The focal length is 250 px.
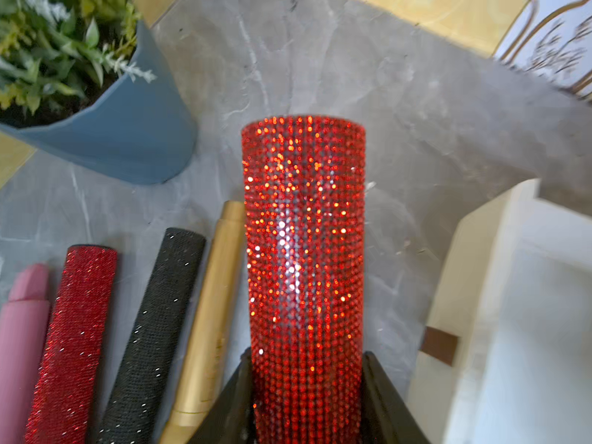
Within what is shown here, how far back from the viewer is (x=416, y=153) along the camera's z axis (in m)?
0.285

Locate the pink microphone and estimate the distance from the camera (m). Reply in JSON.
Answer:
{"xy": [12, 337], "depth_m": 0.224}

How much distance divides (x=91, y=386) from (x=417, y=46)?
50.1cm

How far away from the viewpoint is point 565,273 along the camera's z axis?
0.240m

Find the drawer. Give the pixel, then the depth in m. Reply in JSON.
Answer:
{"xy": [518, 307], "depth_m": 0.235}

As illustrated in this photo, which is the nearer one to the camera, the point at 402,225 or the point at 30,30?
the point at 30,30

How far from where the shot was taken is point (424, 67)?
1.042ft

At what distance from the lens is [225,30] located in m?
0.349

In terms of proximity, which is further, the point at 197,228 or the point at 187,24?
the point at 187,24

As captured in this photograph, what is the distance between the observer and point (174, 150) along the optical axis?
0.267m

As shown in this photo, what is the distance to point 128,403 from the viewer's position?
204 mm

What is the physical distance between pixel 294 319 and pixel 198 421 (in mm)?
195

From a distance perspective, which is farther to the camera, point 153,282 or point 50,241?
point 50,241

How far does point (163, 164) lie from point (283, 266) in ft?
0.814

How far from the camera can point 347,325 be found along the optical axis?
0.241 ft

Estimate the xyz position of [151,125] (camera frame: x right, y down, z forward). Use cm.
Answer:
(-12.5, -7.8, 22.1)

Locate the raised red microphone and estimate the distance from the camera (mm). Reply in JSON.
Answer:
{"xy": [303, 250], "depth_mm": 69}

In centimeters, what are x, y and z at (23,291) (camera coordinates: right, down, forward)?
(-26.4, 6.3, 25.0)

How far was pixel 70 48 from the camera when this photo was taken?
15.9 centimetres

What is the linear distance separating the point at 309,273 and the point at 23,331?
0.305 meters
